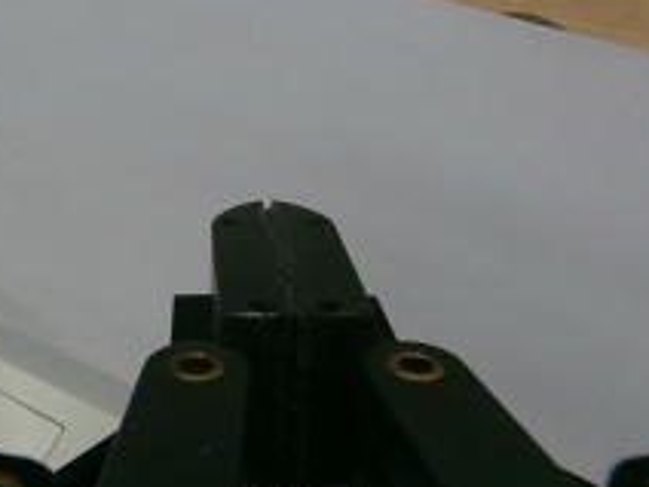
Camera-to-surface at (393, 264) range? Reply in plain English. Roughly 0.238 metres from the viewpoint.
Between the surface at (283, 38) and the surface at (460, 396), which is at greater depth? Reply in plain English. The surface at (283, 38) lies farther out.
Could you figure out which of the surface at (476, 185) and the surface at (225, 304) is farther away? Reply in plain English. Farther: the surface at (476, 185)
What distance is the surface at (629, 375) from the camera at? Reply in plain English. Depth: 0.222 metres.
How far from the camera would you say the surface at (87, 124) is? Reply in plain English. 0.269 metres or so.
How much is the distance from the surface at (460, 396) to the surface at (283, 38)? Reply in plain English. They're about 0.266 metres apart.
